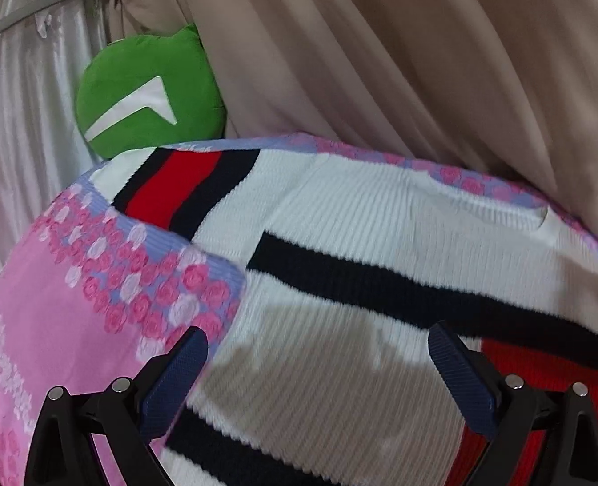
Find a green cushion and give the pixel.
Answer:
[148, 90]

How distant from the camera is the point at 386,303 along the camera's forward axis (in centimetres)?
22.4

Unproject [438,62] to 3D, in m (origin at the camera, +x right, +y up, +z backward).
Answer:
(0.165, 0.222, -0.247)

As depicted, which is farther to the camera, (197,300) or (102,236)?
(102,236)

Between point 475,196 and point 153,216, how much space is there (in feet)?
1.27

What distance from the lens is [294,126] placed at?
41.6 centimetres

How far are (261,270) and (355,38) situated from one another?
1.021 feet

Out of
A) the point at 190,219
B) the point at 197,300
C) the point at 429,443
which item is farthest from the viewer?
the point at 190,219

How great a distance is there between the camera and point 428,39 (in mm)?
228

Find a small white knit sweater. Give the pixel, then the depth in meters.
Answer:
[361, 206], 0.285 meters

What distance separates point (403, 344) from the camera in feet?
0.66

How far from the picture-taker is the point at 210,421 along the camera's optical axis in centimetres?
17.0

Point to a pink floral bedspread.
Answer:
(50, 322)

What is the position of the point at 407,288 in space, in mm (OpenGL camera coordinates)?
(97, -41, -230)

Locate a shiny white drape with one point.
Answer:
(14, 135)

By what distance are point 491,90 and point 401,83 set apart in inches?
4.81

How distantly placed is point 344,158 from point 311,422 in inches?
11.41

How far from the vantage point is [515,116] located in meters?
0.23

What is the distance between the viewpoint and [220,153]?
1.167 ft

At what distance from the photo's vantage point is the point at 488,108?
25.4 cm

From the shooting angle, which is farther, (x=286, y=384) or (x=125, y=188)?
(x=125, y=188)
